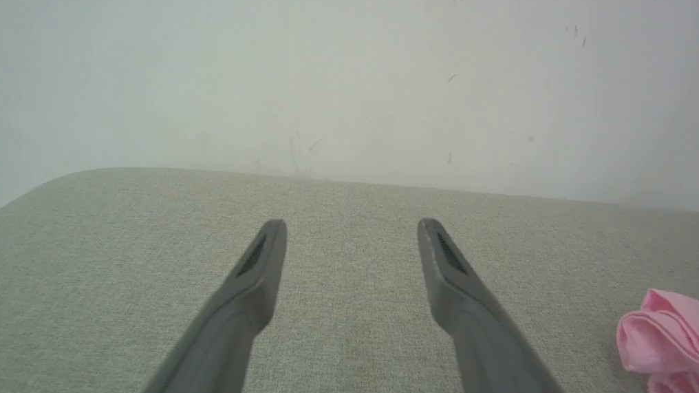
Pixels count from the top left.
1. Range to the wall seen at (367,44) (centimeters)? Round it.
Maybe 48cm.
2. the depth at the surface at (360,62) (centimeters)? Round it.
Roughly 49cm.
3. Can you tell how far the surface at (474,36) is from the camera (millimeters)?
466mm from the camera.
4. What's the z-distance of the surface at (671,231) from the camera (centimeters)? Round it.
About 39cm from the camera.
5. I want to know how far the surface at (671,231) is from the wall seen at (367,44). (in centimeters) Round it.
Somewhere around 46cm.
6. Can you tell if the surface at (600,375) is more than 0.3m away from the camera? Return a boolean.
false
